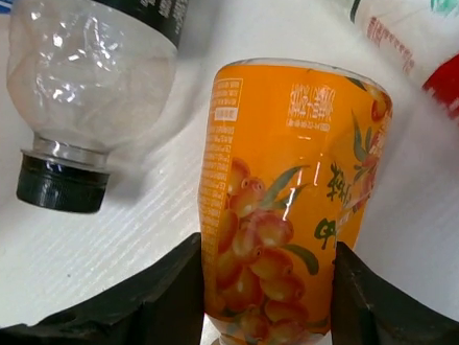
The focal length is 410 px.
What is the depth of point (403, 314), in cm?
8.0
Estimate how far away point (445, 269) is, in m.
0.17
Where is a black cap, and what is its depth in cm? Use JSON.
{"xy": [49, 184], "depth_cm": 14.3}
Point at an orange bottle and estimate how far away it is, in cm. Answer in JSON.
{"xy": [297, 129], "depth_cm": 11.1}
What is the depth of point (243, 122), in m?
0.12
